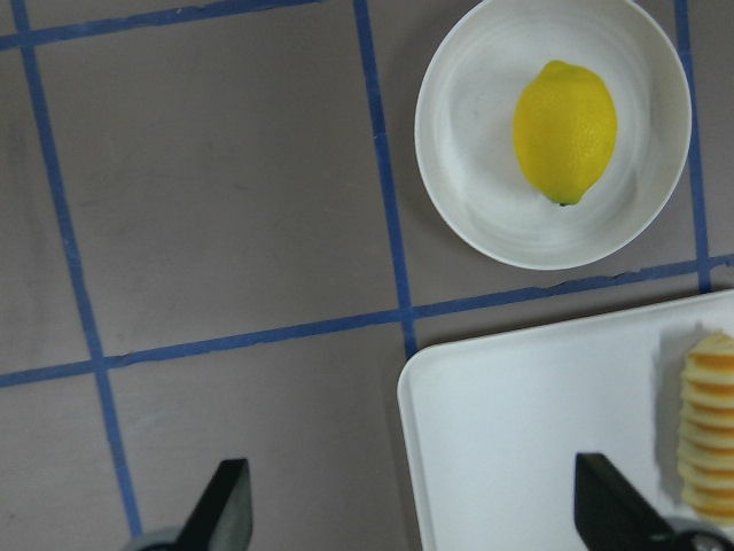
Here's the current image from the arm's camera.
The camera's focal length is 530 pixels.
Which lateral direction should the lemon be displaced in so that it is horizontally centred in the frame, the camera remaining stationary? left
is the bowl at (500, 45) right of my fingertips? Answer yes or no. Yes.
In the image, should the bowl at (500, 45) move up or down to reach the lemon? down
